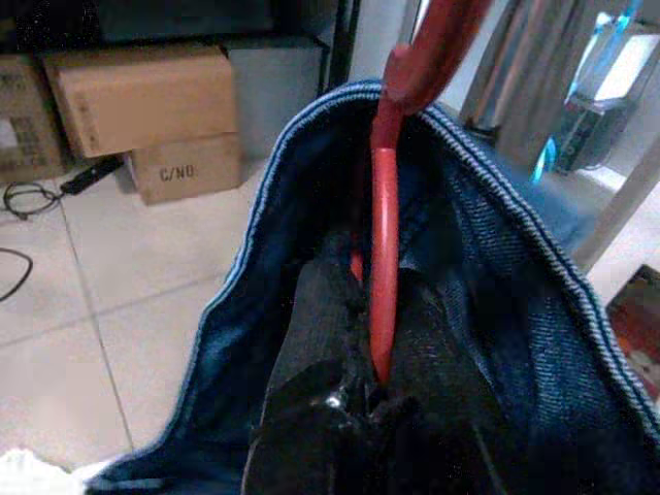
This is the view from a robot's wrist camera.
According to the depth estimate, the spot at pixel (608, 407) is 0.077 meters from the camera.
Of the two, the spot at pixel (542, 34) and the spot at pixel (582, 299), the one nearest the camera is the spot at pixel (582, 299).
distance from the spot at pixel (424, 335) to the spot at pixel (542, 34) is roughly 1.098 meters
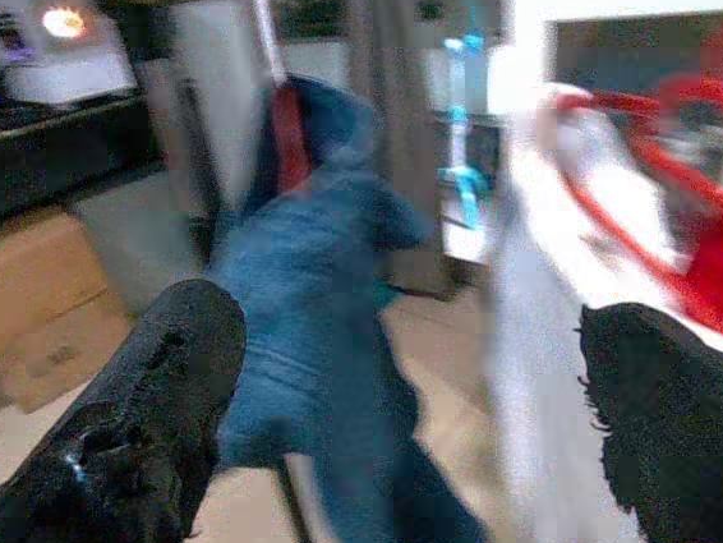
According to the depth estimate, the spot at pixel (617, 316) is 0.091 meters from the camera.
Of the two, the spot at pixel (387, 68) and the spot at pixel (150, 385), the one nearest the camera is the spot at pixel (150, 385).
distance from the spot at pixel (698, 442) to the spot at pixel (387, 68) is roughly 1.108 meters
